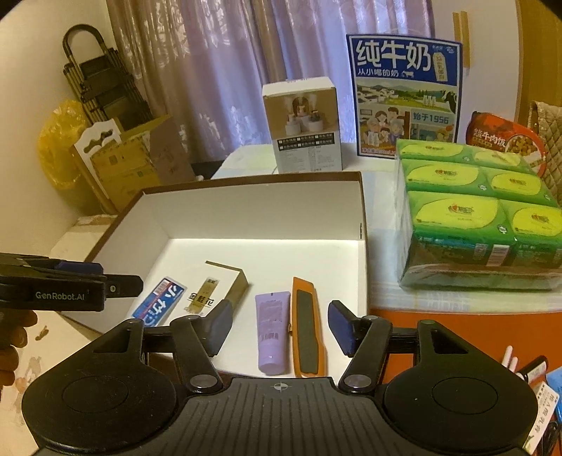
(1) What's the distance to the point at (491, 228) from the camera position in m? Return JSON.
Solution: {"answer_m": 0.225}
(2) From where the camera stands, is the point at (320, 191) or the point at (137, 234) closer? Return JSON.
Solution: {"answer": "point at (320, 191)"}
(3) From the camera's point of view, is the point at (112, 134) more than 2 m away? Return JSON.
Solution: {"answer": false}
